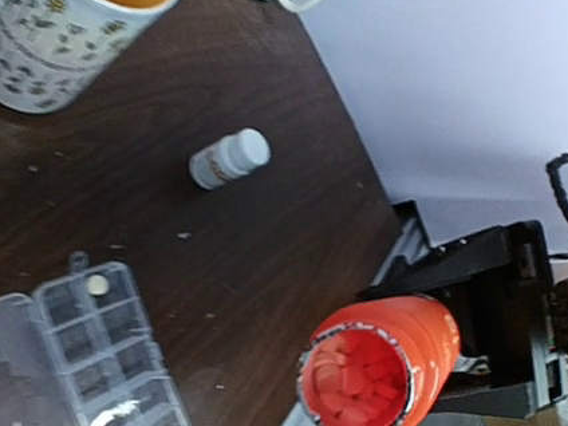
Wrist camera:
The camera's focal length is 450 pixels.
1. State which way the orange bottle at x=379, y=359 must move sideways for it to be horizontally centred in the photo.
left
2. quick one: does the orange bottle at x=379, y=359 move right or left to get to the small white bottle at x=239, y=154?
left
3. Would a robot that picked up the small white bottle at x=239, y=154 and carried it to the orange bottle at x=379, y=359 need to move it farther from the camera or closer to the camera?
closer
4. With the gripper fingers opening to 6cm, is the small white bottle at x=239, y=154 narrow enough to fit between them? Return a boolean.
True
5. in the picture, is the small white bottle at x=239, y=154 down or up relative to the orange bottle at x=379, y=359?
up
